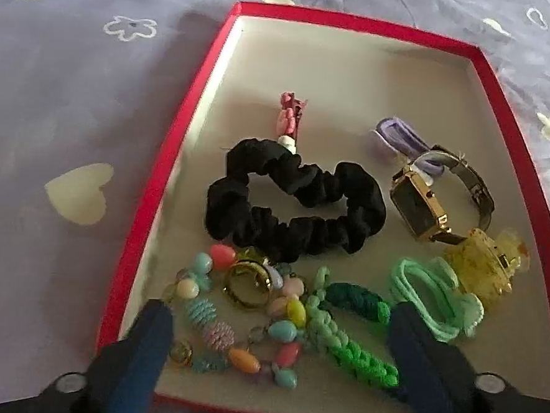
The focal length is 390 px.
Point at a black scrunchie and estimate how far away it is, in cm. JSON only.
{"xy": [230, 215], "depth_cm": 17.3}
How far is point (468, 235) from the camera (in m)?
0.20
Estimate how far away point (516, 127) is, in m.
0.22
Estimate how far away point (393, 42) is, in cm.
29.1
